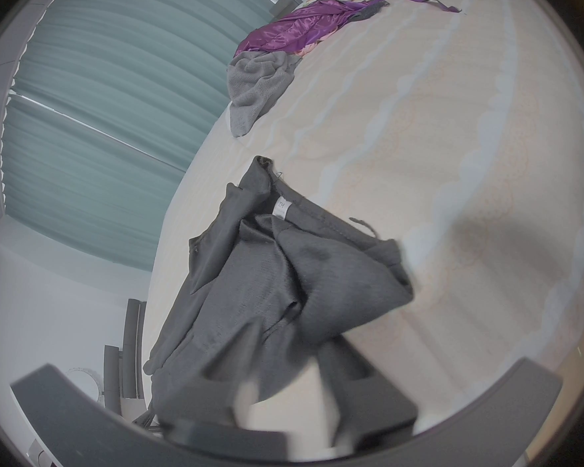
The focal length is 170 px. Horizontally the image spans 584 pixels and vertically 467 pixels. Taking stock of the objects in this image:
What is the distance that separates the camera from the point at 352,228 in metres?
0.102

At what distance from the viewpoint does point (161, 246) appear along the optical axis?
2.728 ft

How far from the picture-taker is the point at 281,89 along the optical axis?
0.846 feet

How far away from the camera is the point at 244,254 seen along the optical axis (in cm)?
17.8

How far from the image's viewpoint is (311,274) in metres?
0.116

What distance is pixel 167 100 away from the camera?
3.084ft

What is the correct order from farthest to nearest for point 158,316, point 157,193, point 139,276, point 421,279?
point 139,276, point 157,193, point 158,316, point 421,279

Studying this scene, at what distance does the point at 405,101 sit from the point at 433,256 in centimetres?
11.7

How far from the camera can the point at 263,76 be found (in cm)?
25.2

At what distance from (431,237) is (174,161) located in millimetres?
1795

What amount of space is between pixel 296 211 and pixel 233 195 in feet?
0.445

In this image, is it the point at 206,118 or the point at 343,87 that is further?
the point at 206,118

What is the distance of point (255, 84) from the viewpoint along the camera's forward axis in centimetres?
25.2

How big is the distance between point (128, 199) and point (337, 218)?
83.42 inches

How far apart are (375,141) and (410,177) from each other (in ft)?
0.137

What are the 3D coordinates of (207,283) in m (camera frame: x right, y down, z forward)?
(-0.116, 0.069, 0.215)

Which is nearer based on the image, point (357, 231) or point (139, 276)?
point (357, 231)

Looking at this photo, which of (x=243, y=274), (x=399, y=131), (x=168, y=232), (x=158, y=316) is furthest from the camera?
(x=168, y=232)

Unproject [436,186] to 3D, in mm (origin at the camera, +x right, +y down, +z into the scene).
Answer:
(78, -24, 74)

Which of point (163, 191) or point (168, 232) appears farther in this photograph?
point (163, 191)

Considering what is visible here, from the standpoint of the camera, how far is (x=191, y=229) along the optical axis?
36.6 centimetres

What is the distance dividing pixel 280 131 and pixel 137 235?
91.49 inches

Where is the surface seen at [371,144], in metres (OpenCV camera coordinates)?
(0.059, -0.064, 0.110)
